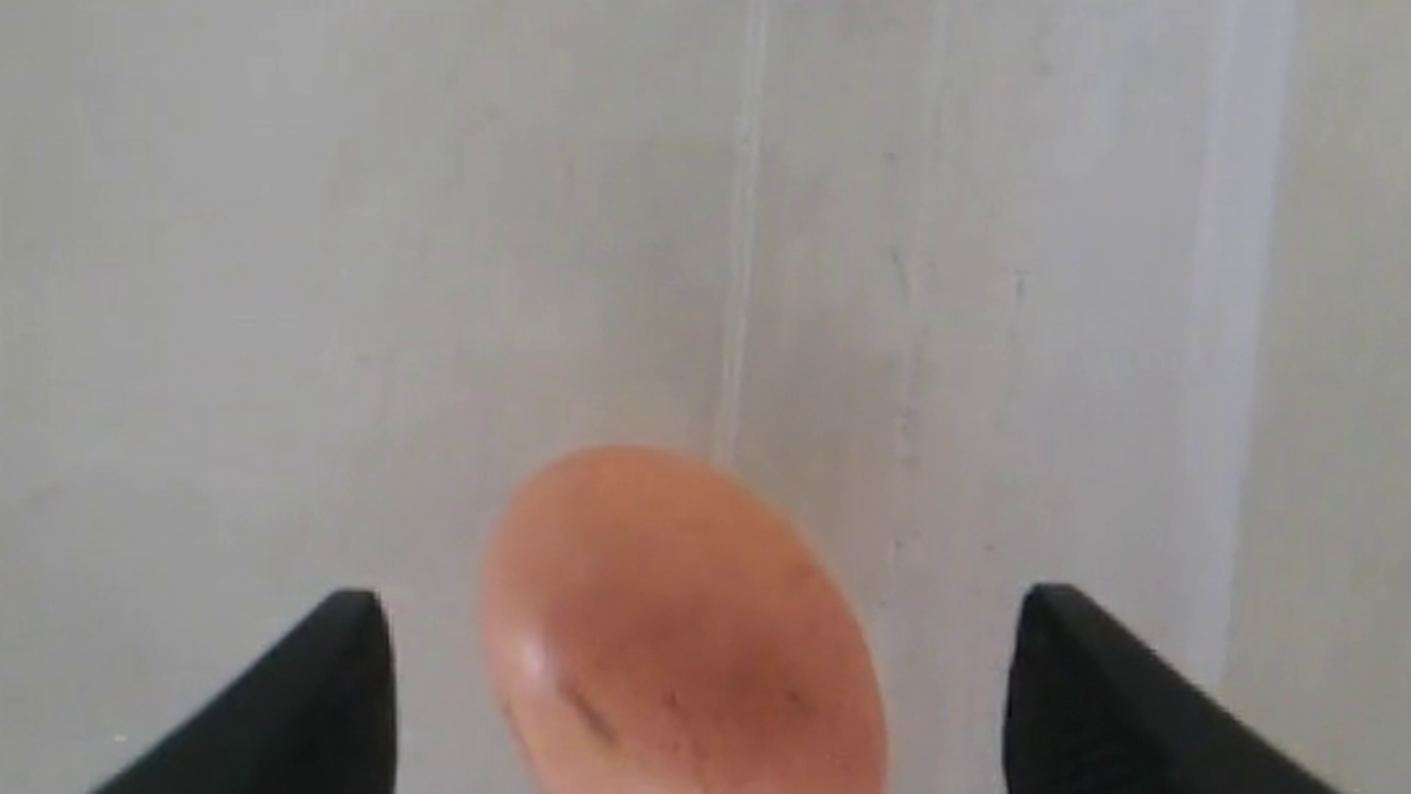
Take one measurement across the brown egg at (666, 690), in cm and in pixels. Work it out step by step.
Actual size ≈ 4.0 cm
Edge pixels: (530, 759), (845, 601)
Size in the image = sqrt((845 - 530)^2 + (759 - 601)^2) = 352 px
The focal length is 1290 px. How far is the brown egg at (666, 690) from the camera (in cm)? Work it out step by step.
Distance from the camera = focal length * actual size / size in the image = 1290 * 4.0 / 352 = 14.7 cm
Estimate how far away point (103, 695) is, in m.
0.180
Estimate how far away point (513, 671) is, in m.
0.147
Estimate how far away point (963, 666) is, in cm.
18.7
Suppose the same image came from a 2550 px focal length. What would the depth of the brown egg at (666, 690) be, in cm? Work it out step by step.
Distance from the camera = focal length * actual size / size in the image = 2550 * 4.0 / 352 = 29.0 cm
